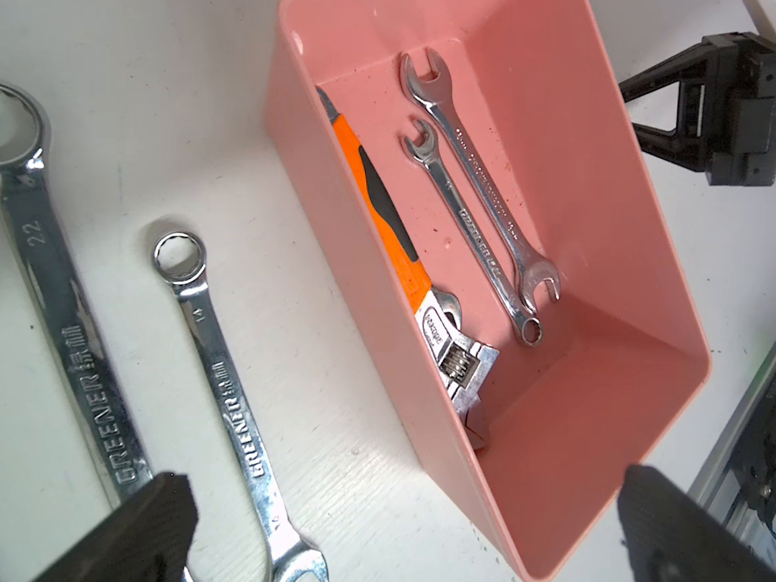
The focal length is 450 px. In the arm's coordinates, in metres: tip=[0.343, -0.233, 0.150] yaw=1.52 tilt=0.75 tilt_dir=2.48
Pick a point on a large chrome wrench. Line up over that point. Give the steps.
Large chrome wrench: at (11, 179)
Where the gripper would land: (275, 381)
Offset right in the image ~ -0.104 m
Offset up in the image ~ 0.081 m
Image right, in the arm's axes = (cos(yaw), sin(yaw)) = (cos(1.52), sin(1.52)) = (0.051, 0.999)
Image up, in the arm's axes = (-sin(yaw), cos(yaw)) = (-0.999, 0.051)
Move = offset right * image right + offset up * image up = -0.104 * (0.051, 0.999) + 0.081 * (-0.999, 0.051) = (-0.086, -0.100) m
New position = tip + move = (0.343, -0.233) + (-0.086, -0.100) = (0.257, -0.333) m
Length of the move = sqrt((-0.086)**2 + (-0.100)**2) = 0.132 m
Lined up before moving (within 0.02 m)? 0.132 >= 0.02, so no
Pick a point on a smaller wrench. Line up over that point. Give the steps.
Smaller wrench: at (424, 151)
Where the gripper would land: (275, 381)
Offset right in the image ~ 0.080 m
Offset up in the image ~ 0.117 m
Image right, in the arm's axes = (cos(yaw), sin(yaw)) = (cos(1.52), sin(1.52)) = (0.051, 0.999)
Image up, in the arm's axes = (-sin(yaw), cos(yaw)) = (-0.999, 0.051)
Move = offset right * image right + offset up * image up = 0.080 * (0.051, 0.999) + 0.117 * (-0.999, 0.051) = (-0.113, 0.086) m
New position = tip + move = (0.343, -0.233) + (-0.113, 0.086) = (0.230, -0.147) m
Length of the move = sqrt((-0.113)**2 + 0.086**2) = 0.142 m
Lined up before moving (within 0.02 m)? 0.142 >= 0.02, so no
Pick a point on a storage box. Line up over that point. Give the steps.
Storage box: at (586, 397)
Where the gripper would land: (275, 381)
Offset right in the image ~ 0.170 m
Offset up in the image ~ -0.017 m
Image right, in the arm's axes = (cos(yaw), sin(yaw)) = (cos(1.52), sin(1.52)) = (0.051, 0.999)
Image up, in the arm's axes = (-sin(yaw), cos(yaw)) = (-0.999, 0.051)
Move = offset right * image right + offset up * image up = 0.170 * (0.051, 0.999) + (-0.017) * (-0.999, 0.051) = (0.026, 0.169) m
New position = tip + move = (0.343, -0.233) + (0.026, 0.169) = (0.369, -0.064) m
Length of the move = sqrt(0.026**2 + 0.169**2) = 0.171 m
Lined up before moving (within 0.02 m)? 0.171 >= 0.02, so no
